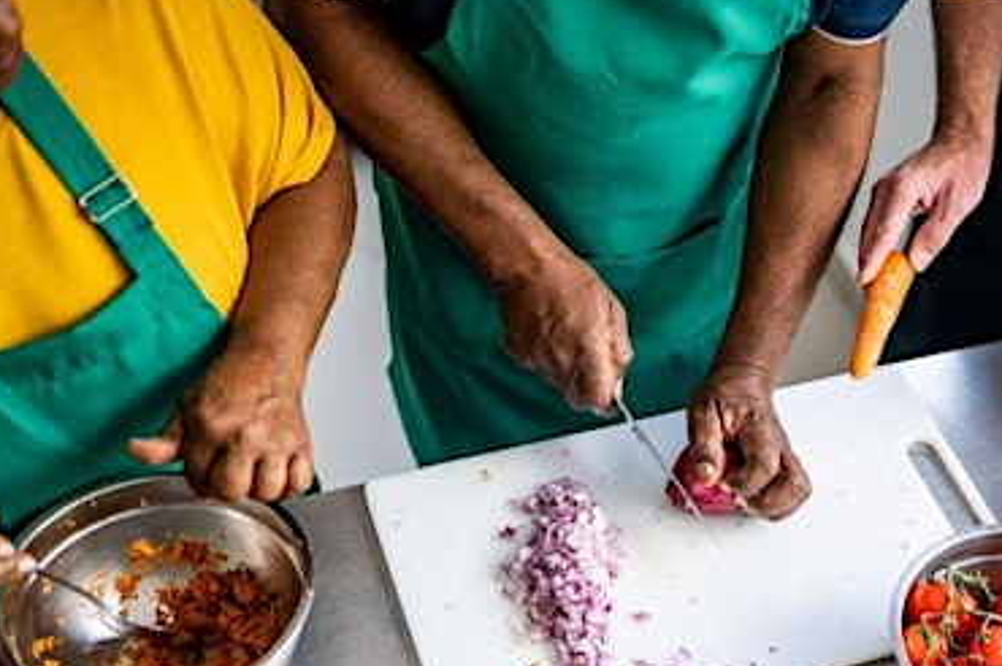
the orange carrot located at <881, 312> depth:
1.80 m
